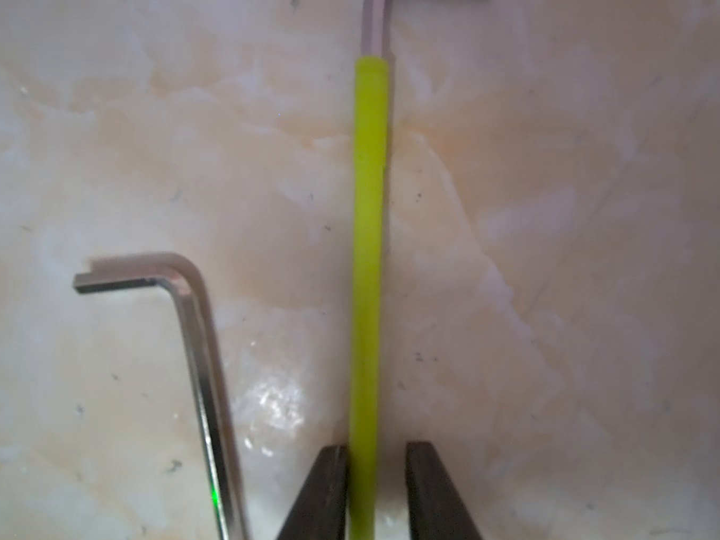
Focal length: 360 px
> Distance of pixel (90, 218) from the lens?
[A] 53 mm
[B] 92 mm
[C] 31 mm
B
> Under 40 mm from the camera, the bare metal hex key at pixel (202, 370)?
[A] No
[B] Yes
A
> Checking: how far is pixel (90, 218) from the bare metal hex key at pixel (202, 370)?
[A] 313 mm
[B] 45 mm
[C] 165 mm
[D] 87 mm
B
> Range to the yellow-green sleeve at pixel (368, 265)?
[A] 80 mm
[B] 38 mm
A
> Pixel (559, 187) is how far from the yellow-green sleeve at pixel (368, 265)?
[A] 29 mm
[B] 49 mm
B
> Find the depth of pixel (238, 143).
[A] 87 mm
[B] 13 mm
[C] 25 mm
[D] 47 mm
A
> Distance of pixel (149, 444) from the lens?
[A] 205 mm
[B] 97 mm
B
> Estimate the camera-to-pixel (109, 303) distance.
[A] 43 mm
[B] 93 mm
B
